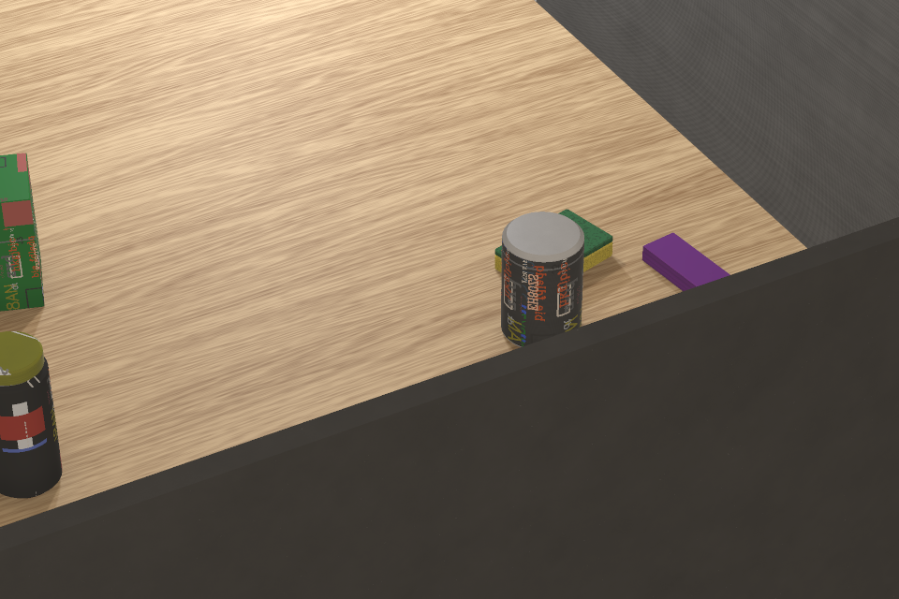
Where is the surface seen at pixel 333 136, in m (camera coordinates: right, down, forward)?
(-0.119, -0.168, 2.488)

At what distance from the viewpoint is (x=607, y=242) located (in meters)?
2.305

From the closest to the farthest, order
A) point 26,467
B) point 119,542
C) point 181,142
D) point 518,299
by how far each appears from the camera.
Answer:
point 119,542, point 26,467, point 518,299, point 181,142

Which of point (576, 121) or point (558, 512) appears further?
point (576, 121)

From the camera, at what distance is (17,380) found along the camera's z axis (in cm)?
197.3

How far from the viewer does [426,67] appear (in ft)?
8.499

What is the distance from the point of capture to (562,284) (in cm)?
216.1

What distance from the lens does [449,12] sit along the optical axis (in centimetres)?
268.0

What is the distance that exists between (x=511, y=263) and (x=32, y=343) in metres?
0.437

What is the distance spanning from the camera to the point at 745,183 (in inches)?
112.87

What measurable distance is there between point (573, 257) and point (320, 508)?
640mm

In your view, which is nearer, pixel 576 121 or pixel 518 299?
pixel 518 299

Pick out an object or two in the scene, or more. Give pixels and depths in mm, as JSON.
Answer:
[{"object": "can", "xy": [541, 277], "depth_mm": 2152}]

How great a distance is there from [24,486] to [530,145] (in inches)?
27.33

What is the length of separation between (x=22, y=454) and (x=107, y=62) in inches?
27.55

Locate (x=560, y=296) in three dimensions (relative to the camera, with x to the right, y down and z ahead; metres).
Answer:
(0.099, -0.003, 2.169)

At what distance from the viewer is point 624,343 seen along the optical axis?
162.2 centimetres

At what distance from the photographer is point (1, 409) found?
6.518 ft
